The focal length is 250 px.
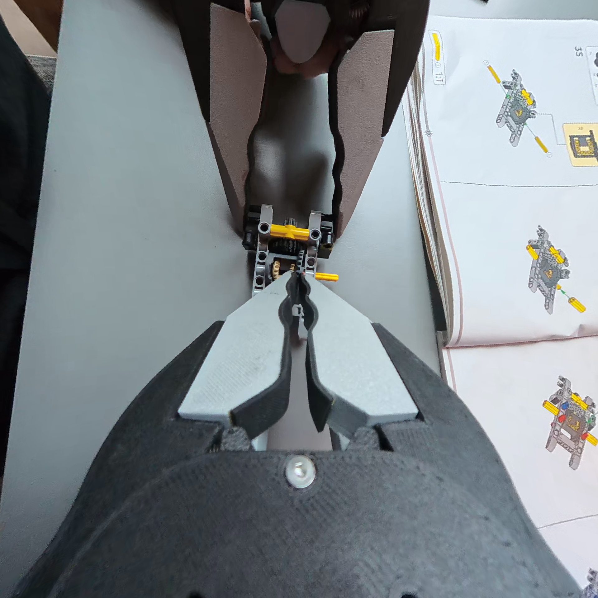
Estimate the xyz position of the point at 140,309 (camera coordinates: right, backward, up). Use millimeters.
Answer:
(-104, -165, -7)

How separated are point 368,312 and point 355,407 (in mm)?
121

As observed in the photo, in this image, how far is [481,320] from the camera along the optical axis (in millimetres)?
170

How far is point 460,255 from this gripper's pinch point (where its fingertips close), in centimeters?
11.5

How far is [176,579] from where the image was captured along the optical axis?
1.48 inches

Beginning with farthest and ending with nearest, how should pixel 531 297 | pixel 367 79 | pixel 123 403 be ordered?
pixel 531 297
pixel 123 403
pixel 367 79

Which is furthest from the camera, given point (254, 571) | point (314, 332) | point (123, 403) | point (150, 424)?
point (123, 403)

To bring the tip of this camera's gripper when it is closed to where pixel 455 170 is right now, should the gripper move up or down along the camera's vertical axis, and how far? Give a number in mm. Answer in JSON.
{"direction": "up", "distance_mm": 82}

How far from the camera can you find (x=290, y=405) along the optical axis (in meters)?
0.168

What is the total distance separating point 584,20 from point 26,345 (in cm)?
50.4

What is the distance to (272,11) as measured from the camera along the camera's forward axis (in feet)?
0.340

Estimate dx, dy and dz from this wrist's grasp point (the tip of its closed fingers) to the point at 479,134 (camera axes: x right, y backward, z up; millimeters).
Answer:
(142, -43, 115)

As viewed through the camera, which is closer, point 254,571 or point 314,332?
point 254,571

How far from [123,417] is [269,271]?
0.363 feet

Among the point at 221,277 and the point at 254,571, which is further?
the point at 221,277

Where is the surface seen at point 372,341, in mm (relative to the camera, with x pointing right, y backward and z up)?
(26, -88, -15)

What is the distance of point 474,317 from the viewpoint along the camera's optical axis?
0.169 metres

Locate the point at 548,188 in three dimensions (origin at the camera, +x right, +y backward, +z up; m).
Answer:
(0.196, -0.198, 0.087)

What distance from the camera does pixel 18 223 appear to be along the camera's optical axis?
15.5 centimetres

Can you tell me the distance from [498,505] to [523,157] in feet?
0.838

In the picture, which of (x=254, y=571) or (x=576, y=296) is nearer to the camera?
(x=254, y=571)

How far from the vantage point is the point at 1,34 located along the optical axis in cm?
14.8

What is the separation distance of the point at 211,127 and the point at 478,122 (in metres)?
0.204

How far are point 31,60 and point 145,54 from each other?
117.3 cm

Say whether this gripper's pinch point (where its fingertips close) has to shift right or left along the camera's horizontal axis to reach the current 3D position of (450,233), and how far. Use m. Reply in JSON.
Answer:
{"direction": "right", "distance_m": 0.106}

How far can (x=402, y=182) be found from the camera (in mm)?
192

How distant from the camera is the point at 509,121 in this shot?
20.2 centimetres
